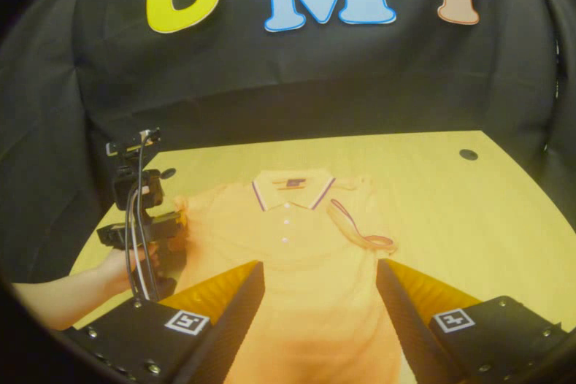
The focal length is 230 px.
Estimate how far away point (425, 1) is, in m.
0.426
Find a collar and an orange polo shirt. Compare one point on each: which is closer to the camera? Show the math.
Collar: pixel (314, 179), depth ≈ 48.8 cm
Orange polo shirt: pixel (298, 220), depth ≈ 40.0 cm
Comparison: 40.0 < 48.8
Closer: orange polo shirt
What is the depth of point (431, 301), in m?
0.086
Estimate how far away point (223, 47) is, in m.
0.537
